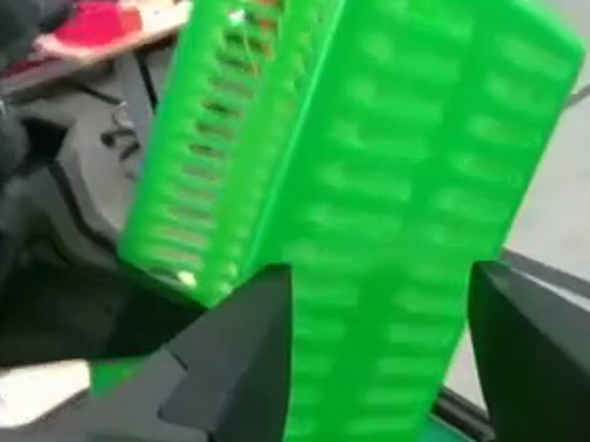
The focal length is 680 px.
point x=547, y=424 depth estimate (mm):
79
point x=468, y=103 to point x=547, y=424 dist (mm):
76
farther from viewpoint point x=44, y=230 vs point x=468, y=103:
point x=44, y=230
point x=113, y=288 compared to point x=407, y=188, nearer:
point x=407, y=188
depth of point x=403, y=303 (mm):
150
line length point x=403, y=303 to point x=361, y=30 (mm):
61
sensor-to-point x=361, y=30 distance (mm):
121
